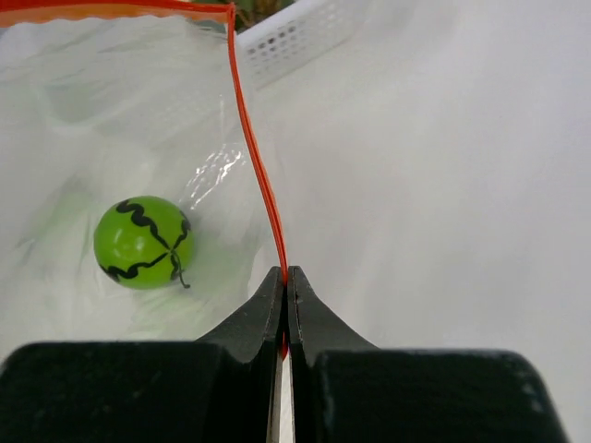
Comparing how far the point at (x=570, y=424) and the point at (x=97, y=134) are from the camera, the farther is the point at (x=97, y=134).
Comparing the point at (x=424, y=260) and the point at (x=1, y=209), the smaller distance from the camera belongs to the point at (x=424, y=260).
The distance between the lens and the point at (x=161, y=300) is 35.1 cm.
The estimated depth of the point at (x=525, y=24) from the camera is 36.8 cm.
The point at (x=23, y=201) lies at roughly 39.3 cm from the camera.
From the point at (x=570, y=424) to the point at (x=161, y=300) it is 34.9 cm.
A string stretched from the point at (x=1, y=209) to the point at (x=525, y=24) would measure 59.0 cm.
